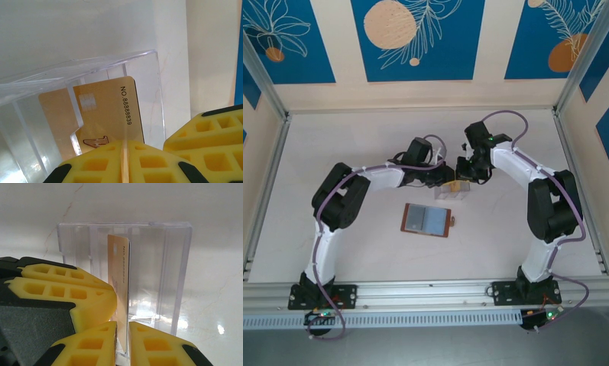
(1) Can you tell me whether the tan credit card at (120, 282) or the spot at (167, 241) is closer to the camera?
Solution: the tan credit card at (120, 282)
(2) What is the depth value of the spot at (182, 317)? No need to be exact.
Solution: ~15 centimeters
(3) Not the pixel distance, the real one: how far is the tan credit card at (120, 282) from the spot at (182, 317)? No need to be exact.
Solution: ~9 centimeters
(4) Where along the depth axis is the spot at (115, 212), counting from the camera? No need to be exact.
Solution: ~15 centimeters
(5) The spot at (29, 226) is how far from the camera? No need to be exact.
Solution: ~19 centimeters
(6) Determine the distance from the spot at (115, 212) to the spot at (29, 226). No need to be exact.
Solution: ~12 centimeters
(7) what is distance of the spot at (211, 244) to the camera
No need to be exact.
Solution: ~13 centimeters
